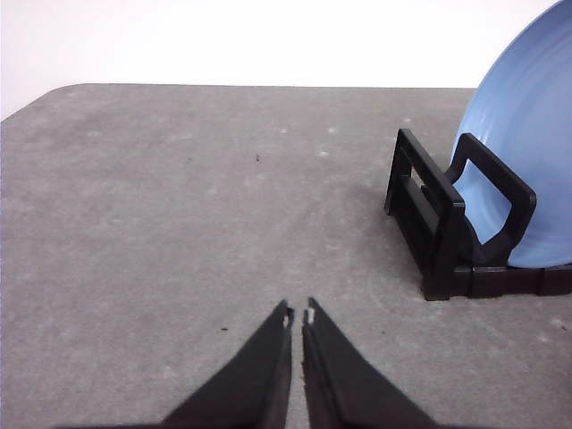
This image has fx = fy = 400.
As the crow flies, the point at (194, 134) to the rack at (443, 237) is 0.36 meters.
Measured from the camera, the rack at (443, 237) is 0.25 meters away.
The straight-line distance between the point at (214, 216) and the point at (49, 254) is 0.13 meters.
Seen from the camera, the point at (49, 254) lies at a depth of 0.31 meters.
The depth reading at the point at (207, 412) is 0.07 meters.
